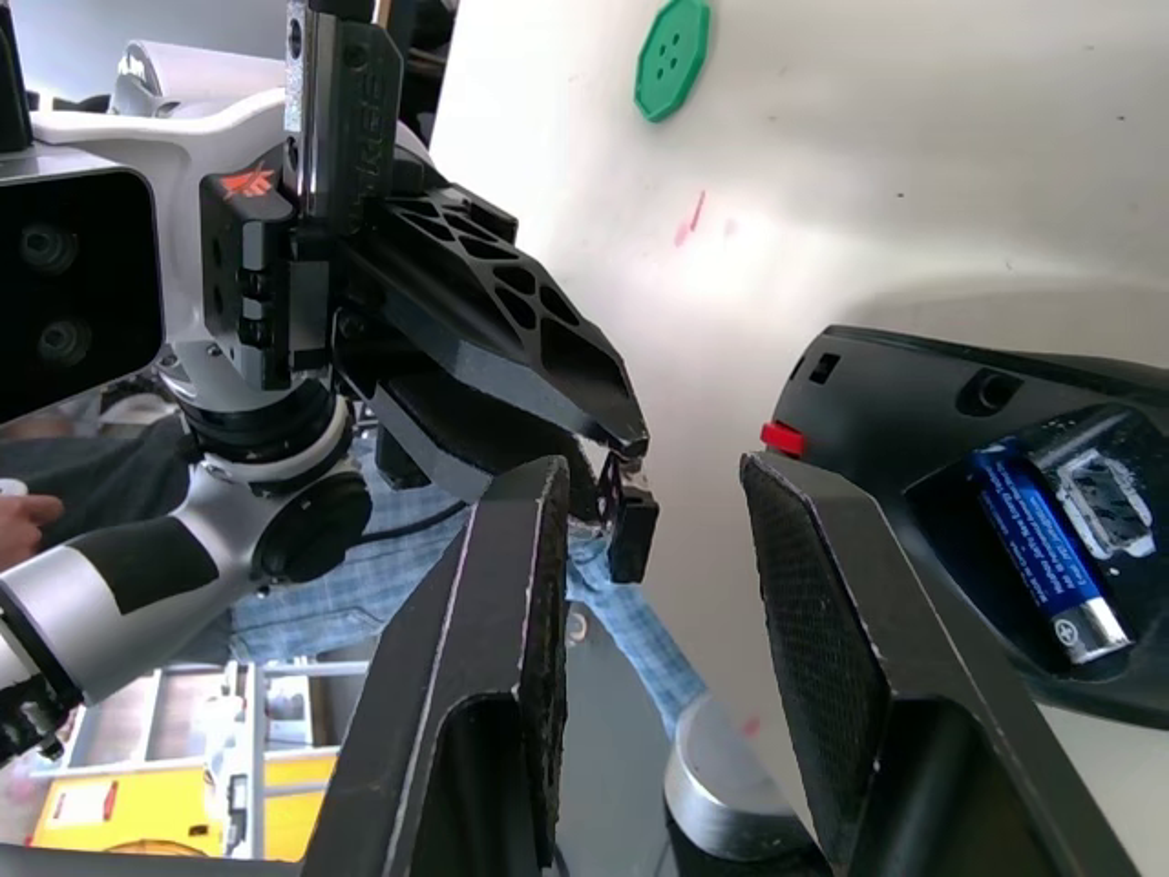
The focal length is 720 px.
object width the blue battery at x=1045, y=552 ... 1.1 centimeters
